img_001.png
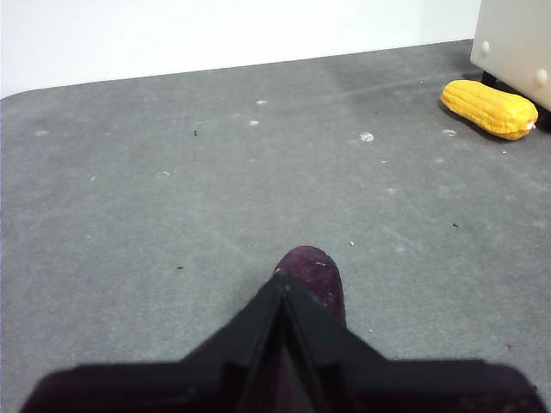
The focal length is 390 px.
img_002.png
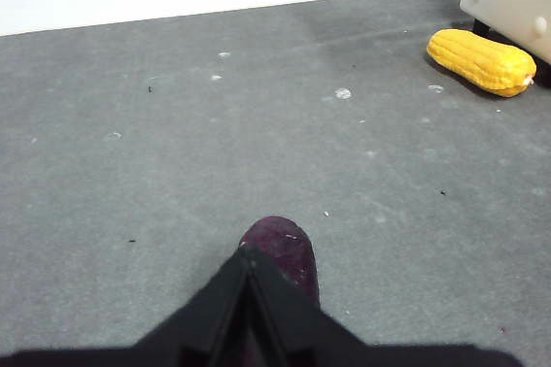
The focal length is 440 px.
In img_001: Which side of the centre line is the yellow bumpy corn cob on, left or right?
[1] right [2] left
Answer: [1]
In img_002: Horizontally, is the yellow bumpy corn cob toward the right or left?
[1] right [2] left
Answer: [1]
